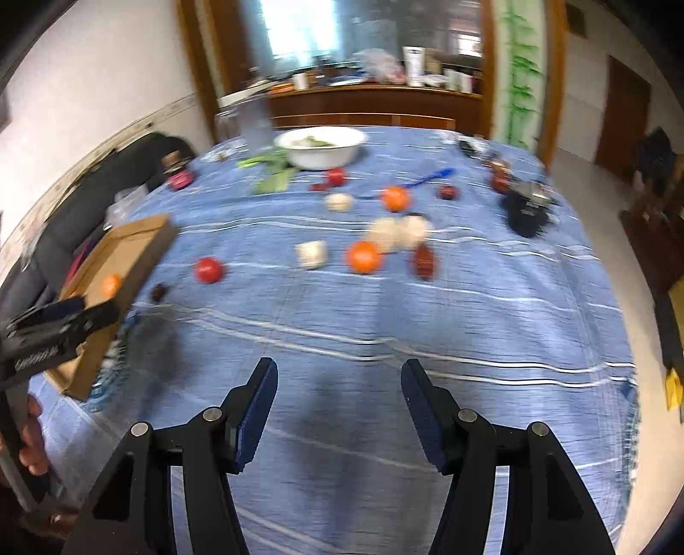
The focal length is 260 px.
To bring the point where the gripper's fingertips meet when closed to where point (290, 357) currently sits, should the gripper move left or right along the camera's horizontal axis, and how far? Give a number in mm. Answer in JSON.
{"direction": "left", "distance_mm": 40}

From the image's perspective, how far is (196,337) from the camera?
0.229 metres

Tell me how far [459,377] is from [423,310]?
6.8cm

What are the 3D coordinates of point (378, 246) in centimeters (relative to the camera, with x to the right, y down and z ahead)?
(3.9, -4.6, 24.9)

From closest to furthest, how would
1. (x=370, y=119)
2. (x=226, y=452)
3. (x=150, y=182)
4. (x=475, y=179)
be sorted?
(x=226, y=452)
(x=475, y=179)
(x=370, y=119)
(x=150, y=182)

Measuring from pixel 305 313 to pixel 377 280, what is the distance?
0.246 ft

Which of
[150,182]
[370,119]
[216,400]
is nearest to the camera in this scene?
[216,400]

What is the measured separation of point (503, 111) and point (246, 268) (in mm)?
1067

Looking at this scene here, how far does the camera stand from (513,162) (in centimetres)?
39.2

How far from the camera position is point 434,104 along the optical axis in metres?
0.683

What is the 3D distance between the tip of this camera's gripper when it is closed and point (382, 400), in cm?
6.8

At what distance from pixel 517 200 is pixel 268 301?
30.4 centimetres

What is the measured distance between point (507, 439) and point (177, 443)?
0.104m

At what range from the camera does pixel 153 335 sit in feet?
0.770

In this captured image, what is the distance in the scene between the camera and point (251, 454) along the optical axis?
6.9 cm

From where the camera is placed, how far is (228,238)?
1.058ft

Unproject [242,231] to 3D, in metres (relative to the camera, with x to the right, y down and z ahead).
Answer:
(-0.127, -0.085, 0.327)

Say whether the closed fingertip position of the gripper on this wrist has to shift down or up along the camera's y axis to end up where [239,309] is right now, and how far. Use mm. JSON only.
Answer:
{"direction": "up", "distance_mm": 22}

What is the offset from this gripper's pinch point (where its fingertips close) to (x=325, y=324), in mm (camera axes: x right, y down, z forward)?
(-11, -11, 95)

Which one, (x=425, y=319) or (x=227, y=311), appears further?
(x=227, y=311)

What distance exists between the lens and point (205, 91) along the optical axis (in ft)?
3.435

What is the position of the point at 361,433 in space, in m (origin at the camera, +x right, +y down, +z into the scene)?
(0.016, 0.095, 0.162)

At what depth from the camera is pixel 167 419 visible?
17.6cm

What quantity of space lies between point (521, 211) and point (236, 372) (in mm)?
347

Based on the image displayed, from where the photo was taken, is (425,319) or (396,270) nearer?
(425,319)

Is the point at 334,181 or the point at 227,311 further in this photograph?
the point at 334,181

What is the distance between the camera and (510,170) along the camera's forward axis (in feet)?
1.111
